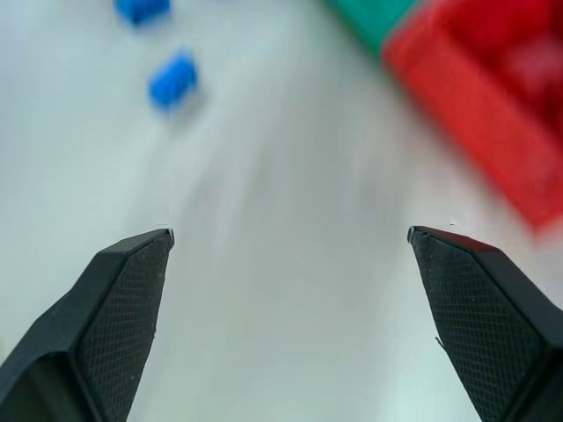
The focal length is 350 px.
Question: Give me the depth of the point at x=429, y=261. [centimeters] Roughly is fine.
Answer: 9

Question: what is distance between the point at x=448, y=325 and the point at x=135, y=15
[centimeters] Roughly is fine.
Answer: 23

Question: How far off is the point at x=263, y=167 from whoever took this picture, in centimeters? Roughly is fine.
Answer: 19

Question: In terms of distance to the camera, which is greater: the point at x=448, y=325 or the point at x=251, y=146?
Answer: point at x=251, y=146

